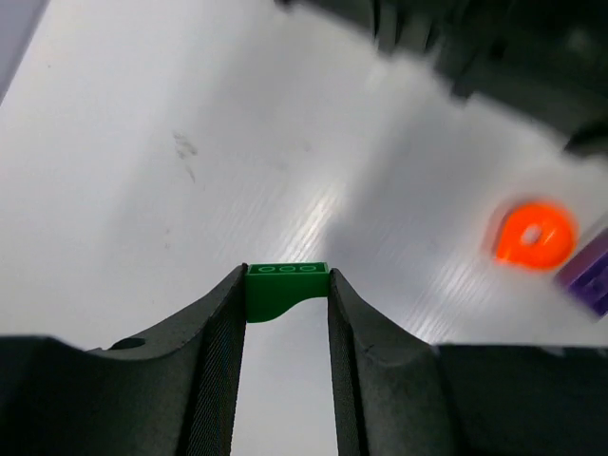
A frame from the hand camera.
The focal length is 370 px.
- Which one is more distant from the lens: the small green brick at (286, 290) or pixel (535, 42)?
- Pixel (535, 42).
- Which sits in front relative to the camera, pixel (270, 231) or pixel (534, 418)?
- Pixel (534, 418).
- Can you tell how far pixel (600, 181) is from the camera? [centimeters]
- ~25.6 cm.
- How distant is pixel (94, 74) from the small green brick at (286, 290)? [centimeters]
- ~27.7 cm.
